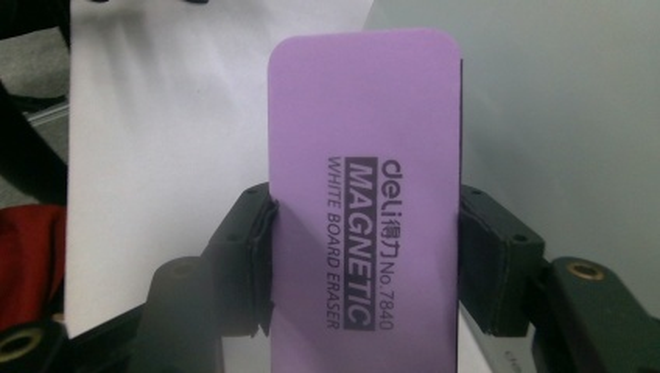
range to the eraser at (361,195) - 9 cm
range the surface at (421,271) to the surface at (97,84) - 28 cm
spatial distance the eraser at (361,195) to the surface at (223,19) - 25 cm
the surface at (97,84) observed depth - 26 cm
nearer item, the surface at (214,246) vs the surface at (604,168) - the surface at (214,246)
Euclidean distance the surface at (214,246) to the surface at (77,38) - 32 cm
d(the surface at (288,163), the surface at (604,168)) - 9 cm
